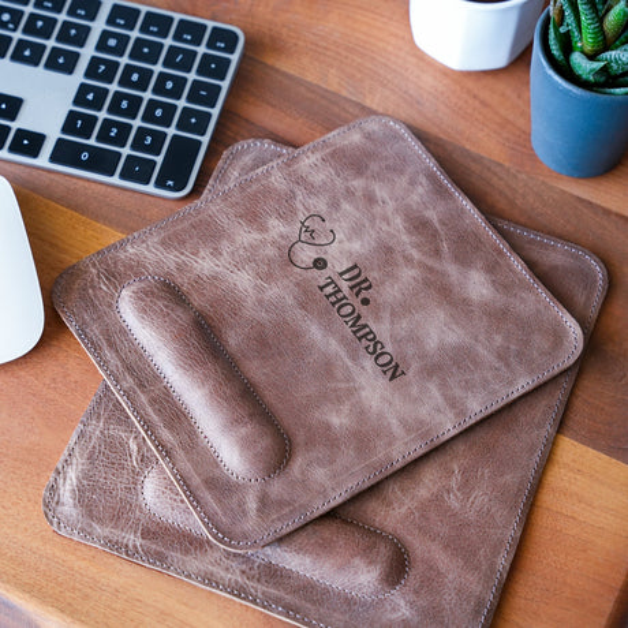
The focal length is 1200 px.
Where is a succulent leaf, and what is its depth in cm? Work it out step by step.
Position in the image: (559, 45)
Edge pixels: (552, 19), (565, 70)
Span in the image = sqrt((565 - 552)**2 + (70 - 19)**2) = 53 px
Physical span ~ 2.5 cm
Distance = focal length * physical span / span in the image = 1200 * 2.5 / 53 = 56.6 cm
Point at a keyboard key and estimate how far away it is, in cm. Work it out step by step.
Position in the image: (85, 157)
Edge pixels: (52, 150), (118, 163)
Span in the image = sqrt((118 - 52)**2 + (163 - 150)**2) = 67 px
Physical span ~ 3.5 cm
Distance = focal length * physical span / span in the image = 1200 * 3.5 / 67 = 62.7 cm
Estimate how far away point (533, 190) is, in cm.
64.0
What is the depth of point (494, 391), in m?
0.582
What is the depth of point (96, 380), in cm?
60.1
